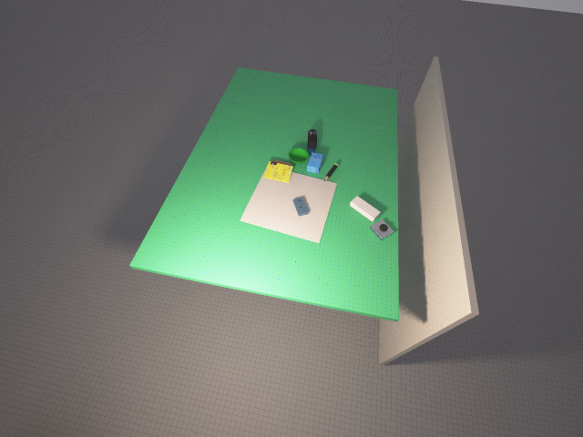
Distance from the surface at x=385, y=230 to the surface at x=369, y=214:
0.09 meters
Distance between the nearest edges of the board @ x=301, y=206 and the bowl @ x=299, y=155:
0.19 meters
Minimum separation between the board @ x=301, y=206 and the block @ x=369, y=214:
0.18 meters
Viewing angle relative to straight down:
34°
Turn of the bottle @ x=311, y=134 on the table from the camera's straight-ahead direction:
1°
